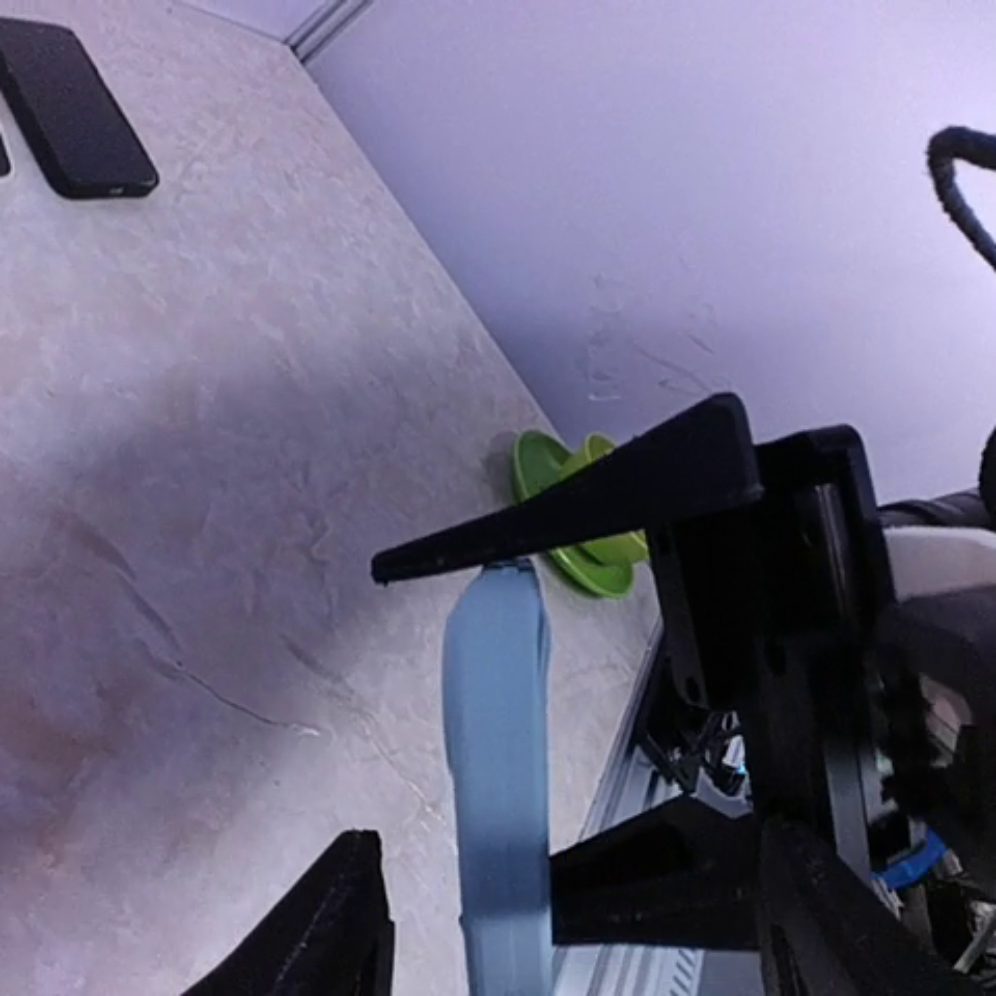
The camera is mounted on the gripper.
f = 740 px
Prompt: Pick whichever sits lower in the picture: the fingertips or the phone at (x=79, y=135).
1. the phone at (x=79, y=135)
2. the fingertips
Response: 2. the fingertips

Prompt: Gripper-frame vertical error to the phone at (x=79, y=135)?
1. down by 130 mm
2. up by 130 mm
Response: 2. up by 130 mm

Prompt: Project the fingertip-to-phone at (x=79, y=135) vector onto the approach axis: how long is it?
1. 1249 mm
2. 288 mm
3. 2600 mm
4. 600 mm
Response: 2. 288 mm

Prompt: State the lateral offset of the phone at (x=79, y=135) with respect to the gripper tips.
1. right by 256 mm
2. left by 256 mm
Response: 2. left by 256 mm

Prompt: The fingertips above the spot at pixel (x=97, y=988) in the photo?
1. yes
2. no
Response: 1. yes

